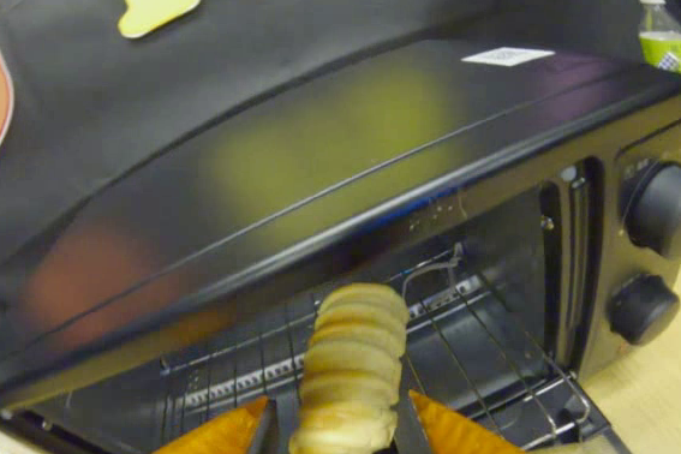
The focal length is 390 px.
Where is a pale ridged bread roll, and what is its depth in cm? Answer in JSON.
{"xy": [351, 383], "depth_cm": 14.6}
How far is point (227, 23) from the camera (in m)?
0.394
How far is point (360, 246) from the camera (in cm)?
8.3
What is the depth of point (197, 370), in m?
0.253
